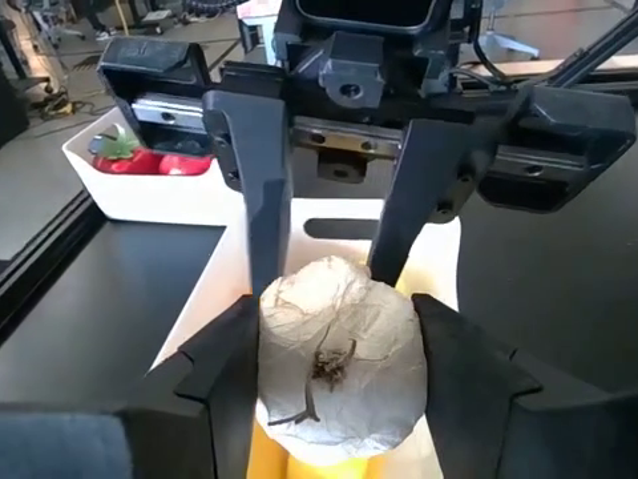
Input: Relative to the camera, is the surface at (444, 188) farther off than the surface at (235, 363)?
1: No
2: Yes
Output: 2
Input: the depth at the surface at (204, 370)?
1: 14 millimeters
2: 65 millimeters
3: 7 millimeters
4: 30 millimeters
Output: 2
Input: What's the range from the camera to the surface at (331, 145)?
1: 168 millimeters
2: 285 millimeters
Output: 1
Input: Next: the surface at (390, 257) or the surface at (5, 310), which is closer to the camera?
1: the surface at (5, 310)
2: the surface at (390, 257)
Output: 2
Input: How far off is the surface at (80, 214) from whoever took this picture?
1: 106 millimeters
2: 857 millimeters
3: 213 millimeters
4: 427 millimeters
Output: 4
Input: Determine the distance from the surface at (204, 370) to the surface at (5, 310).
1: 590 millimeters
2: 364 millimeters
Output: 2
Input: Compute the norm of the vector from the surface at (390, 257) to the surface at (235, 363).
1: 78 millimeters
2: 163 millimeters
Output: 1
